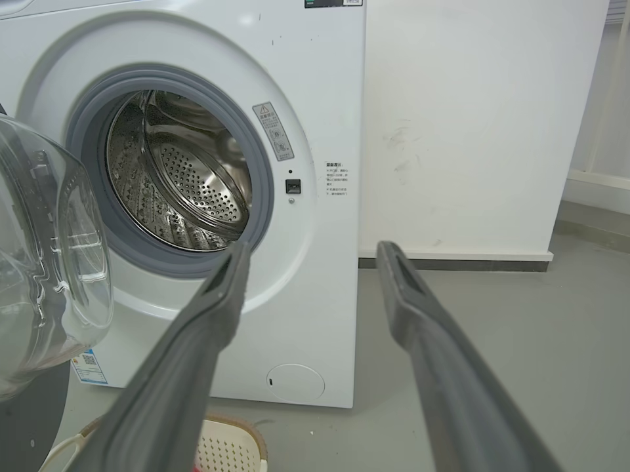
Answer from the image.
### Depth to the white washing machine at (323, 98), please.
40.8 cm

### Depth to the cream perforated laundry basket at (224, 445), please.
52.1 cm

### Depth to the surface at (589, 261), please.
118.8 cm

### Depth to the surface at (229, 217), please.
92.6 cm

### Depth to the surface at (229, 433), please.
50.9 cm

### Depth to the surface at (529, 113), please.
93.3 cm

